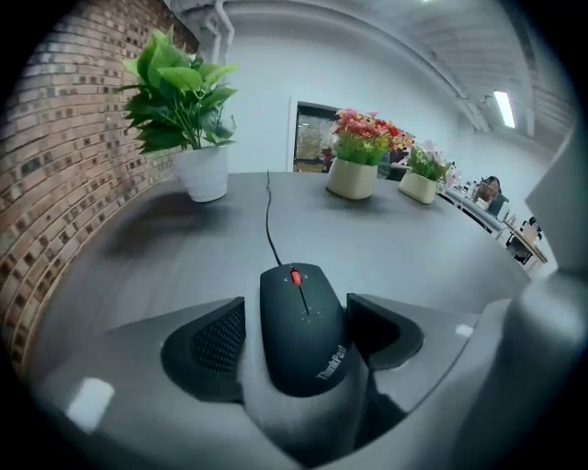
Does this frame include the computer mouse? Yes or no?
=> Yes.
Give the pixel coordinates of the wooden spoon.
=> This image doesn't seem to have a wooden spoon in it.
